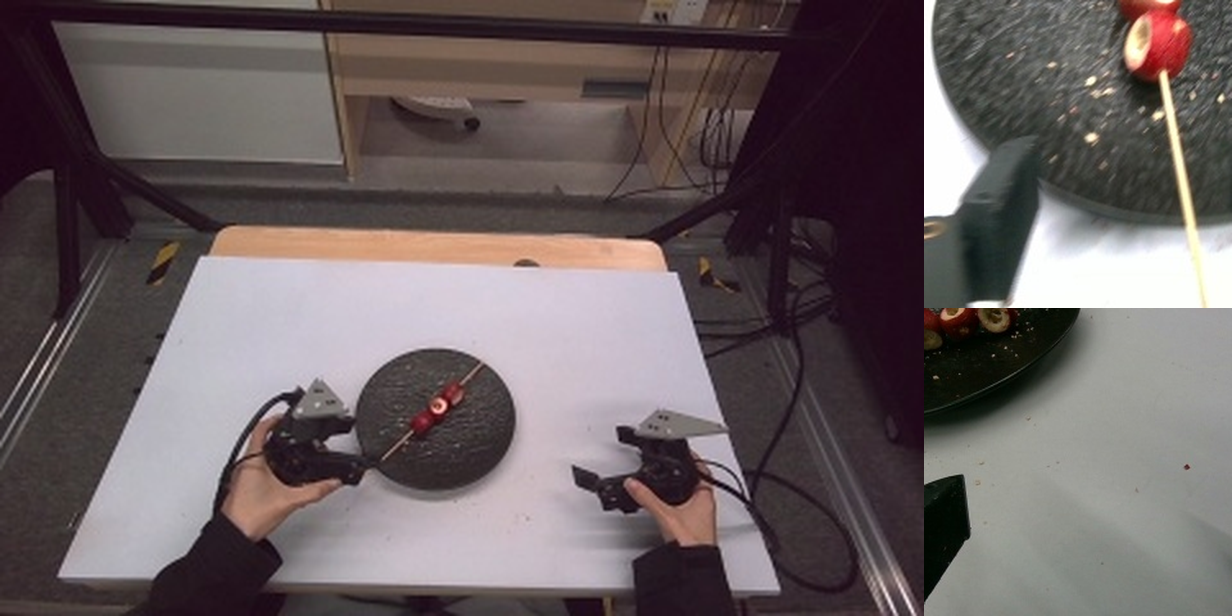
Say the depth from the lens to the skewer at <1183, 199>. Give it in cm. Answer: 13.0cm.
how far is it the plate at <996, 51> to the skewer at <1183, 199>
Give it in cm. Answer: 10.4cm.
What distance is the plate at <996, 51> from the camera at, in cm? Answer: 16.3cm.
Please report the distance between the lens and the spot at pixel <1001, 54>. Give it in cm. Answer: 16.3cm.
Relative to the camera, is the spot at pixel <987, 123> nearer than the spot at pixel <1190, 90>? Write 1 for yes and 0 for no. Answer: 1
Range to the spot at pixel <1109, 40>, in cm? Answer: 17.8cm.
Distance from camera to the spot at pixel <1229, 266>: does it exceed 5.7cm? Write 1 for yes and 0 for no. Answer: 1
